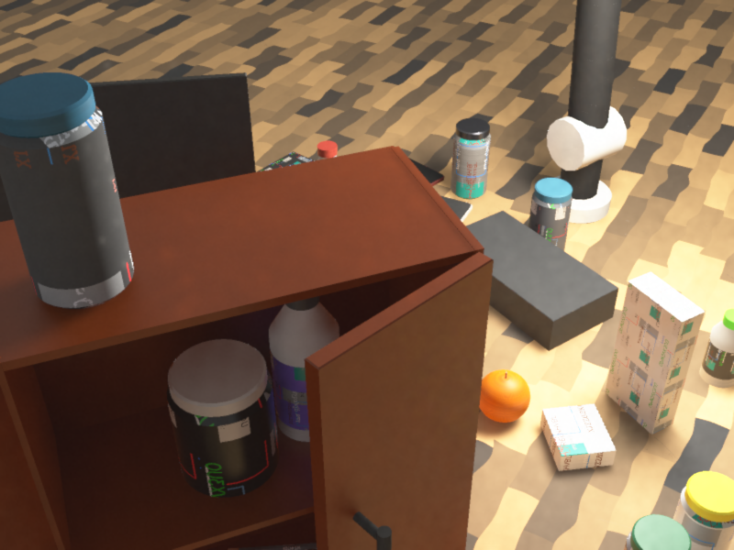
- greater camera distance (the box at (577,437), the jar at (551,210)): jar
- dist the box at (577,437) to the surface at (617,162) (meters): 0.74
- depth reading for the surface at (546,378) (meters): 1.23
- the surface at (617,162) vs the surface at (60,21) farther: surface at (60,21)
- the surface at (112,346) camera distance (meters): 0.80
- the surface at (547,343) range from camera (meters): 1.27
